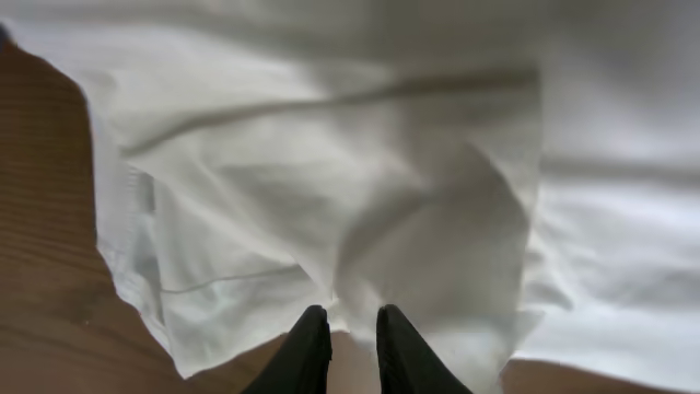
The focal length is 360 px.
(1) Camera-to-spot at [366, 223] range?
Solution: It's 138 millimetres away.
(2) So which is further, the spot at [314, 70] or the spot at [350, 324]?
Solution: The spot at [350, 324], by depth.
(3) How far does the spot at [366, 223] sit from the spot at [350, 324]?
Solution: Roughly 51 millimetres in a straight line.
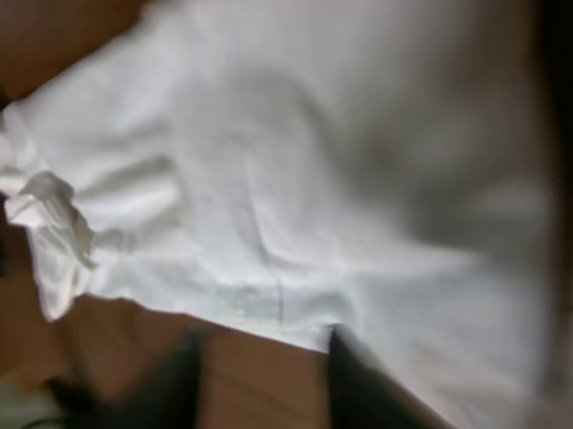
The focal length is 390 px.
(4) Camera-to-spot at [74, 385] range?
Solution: It's 586 millimetres away.
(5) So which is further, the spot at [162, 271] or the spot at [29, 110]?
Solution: The spot at [29, 110], by depth.
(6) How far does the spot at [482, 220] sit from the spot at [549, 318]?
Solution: Roughly 34 millimetres in a straight line.
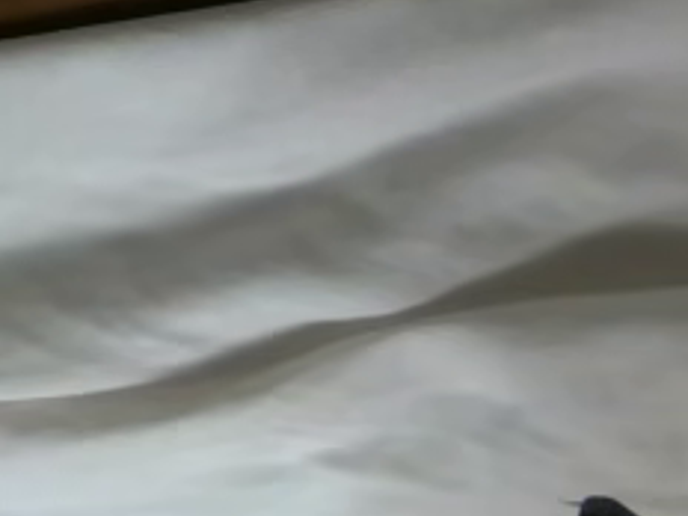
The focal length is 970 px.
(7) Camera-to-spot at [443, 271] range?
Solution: It's 181 millimetres away.
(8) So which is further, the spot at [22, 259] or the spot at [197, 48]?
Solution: The spot at [22, 259], by depth.
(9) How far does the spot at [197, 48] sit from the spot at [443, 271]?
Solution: Roughly 61 millimetres in a straight line.
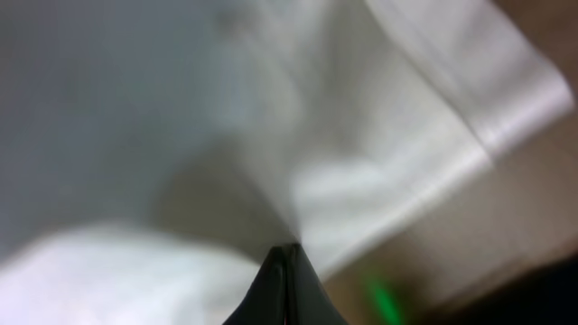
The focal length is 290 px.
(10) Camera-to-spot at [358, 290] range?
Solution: It's 131 millimetres away.
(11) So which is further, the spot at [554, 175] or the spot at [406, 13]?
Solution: The spot at [554, 175], by depth.
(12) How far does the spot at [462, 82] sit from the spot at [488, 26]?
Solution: Roughly 14 millimetres in a straight line.
